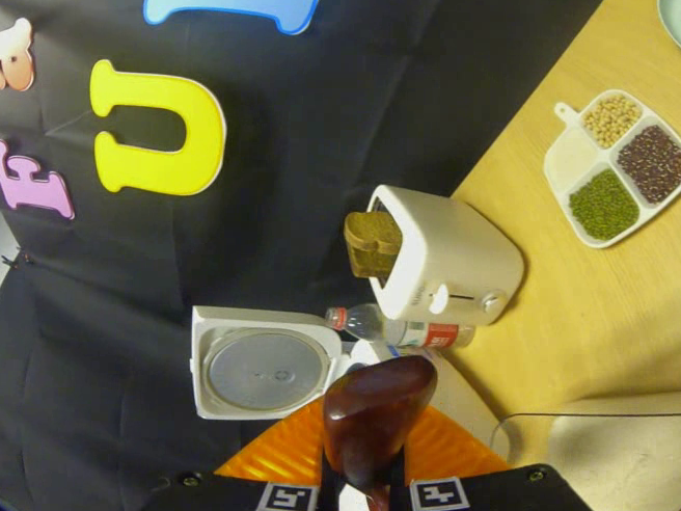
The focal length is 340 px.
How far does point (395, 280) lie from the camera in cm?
37.9

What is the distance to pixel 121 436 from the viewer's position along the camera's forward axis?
1.046 meters

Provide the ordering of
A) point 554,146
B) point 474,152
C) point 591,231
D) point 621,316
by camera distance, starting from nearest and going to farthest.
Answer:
point 621,316 → point 591,231 → point 554,146 → point 474,152

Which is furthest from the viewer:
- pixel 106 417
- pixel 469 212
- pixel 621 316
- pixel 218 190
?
pixel 106 417

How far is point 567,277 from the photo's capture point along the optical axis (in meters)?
0.306

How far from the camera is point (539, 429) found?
0.286m

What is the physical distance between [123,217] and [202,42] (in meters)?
0.487

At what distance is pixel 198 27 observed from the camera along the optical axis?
365mm

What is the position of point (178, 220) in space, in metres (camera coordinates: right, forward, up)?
(-0.356, 0.667, 0.085)

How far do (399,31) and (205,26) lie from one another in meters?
0.298

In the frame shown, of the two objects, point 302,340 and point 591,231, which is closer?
point 591,231

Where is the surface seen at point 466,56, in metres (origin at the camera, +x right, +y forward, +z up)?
(0.185, 0.391, 0.341)

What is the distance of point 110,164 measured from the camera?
0.558 metres

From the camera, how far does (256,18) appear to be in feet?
1.198

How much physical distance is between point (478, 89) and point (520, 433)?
562 millimetres

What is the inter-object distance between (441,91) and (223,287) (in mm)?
690

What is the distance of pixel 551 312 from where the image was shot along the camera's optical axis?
0.321 meters

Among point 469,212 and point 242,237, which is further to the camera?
point 242,237

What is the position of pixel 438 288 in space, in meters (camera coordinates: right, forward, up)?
(0.105, 0.347, -0.040)

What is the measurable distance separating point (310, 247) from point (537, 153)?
0.492m

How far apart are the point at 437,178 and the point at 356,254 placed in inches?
10.19

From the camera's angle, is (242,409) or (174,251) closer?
(242,409)

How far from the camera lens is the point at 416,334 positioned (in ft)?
1.358
